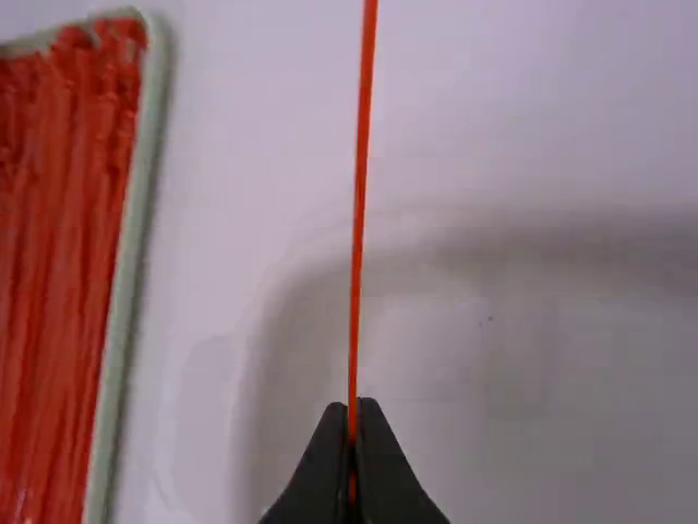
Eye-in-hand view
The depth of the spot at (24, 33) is 29.9 centimetres.
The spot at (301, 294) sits 17.5 centimetres from the camera.
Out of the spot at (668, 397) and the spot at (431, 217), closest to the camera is the spot at (668, 397).
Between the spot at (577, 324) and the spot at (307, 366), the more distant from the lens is the spot at (307, 366).
